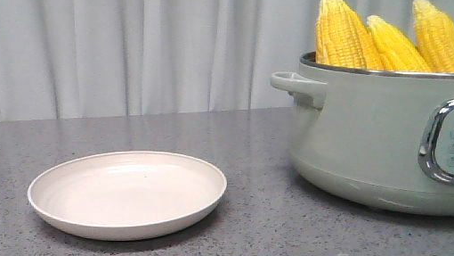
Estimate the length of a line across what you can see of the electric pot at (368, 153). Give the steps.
Real size ≈ 12.3 cm
Endpoints: (362, 203), (380, 71)
Apparent size = √((380 - 362)² + (203 - 71)²) = 133 px
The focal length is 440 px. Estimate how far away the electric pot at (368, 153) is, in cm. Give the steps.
Distance from the camera = focal length · real size / apparent size = 440 · 12.3 / 133 = 40.7 cm
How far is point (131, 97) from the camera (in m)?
0.851
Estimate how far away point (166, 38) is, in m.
0.806
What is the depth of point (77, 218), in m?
0.426
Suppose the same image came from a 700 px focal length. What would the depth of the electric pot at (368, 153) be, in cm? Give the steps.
Distance from the camera = focal length · real size / apparent size = 700 · 12.3 / 133 = 64.7 cm
